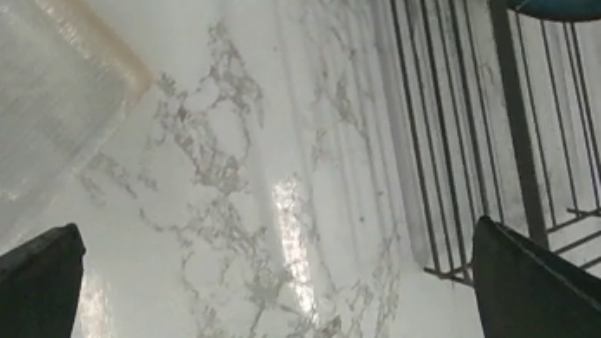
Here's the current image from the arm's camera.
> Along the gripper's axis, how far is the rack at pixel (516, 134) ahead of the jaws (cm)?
It's 13.5 cm.
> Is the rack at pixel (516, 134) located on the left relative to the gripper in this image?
No.
